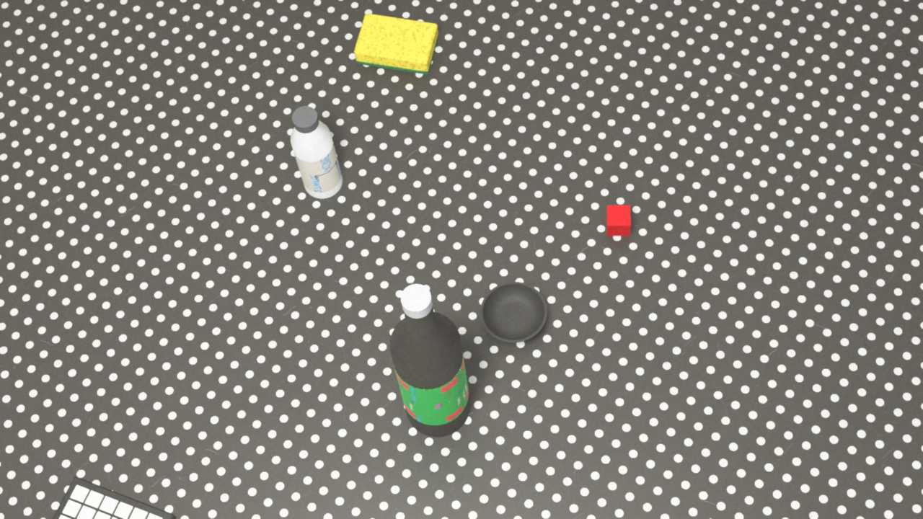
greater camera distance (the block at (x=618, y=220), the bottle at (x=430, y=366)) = block
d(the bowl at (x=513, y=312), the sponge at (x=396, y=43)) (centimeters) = 41
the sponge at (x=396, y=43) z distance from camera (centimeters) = 197
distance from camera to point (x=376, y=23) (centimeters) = 198
